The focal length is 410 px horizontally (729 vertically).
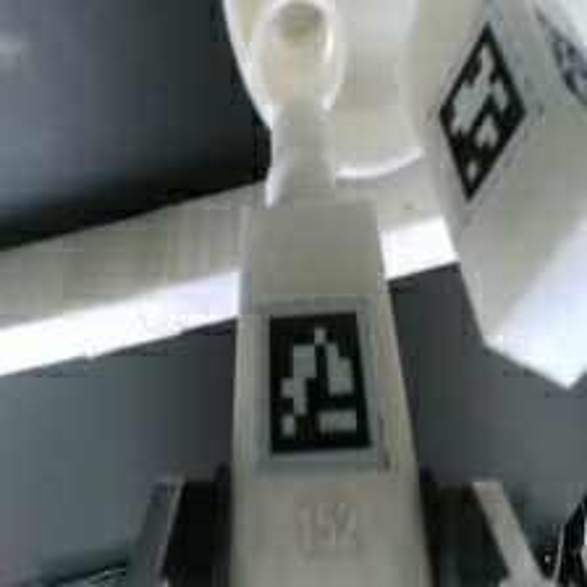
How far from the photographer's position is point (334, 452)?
0.245 ft

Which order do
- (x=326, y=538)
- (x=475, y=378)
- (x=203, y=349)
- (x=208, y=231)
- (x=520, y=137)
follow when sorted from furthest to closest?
(x=475, y=378) → (x=203, y=349) → (x=208, y=231) → (x=520, y=137) → (x=326, y=538)

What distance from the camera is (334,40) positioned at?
0.144m

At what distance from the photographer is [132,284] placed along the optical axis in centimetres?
19.6

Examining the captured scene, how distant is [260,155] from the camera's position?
0.658 ft

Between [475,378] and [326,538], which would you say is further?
[475,378]

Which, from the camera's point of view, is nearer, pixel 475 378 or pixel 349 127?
pixel 349 127

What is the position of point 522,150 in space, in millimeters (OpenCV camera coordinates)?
(57, -20, 105)

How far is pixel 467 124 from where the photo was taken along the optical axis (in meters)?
0.119

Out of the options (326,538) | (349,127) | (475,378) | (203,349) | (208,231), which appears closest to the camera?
(326,538)

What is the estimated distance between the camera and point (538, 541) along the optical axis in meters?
0.502

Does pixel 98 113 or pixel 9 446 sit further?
pixel 9 446

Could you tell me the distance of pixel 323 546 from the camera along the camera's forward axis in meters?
0.069

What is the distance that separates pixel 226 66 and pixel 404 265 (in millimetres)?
96

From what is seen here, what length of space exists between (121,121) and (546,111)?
0.165m

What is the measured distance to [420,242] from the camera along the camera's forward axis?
0.620ft

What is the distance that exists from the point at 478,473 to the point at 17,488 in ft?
1.342

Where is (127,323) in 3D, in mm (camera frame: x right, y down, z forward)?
(-83, 10, 201)

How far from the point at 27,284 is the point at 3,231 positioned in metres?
0.023

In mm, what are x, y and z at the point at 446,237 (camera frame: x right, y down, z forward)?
(68, -13, 188)

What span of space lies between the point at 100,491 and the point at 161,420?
9.3cm

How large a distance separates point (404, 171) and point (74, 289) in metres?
0.160

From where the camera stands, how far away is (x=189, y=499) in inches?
3.06
